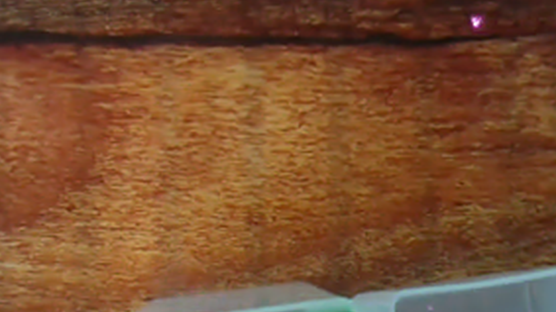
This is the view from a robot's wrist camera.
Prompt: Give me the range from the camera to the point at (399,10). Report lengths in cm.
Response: 42.4 cm

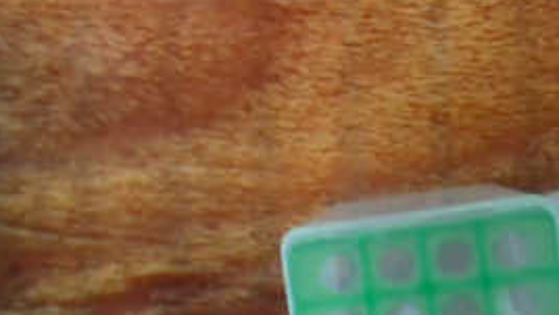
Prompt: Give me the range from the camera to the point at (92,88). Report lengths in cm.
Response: 43.5 cm

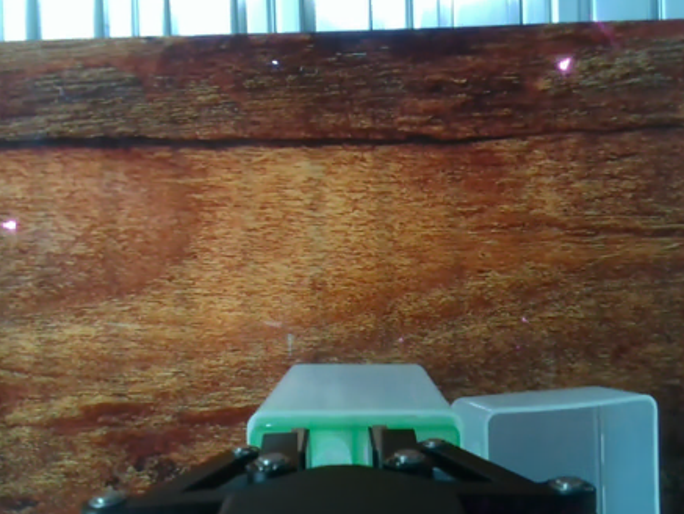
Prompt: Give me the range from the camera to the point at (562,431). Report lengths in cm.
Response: 33.1 cm

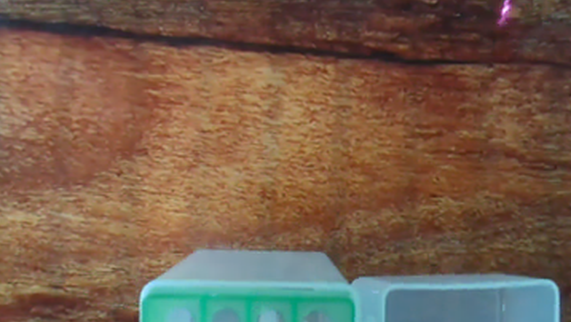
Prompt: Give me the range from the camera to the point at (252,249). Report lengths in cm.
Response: 41.6 cm

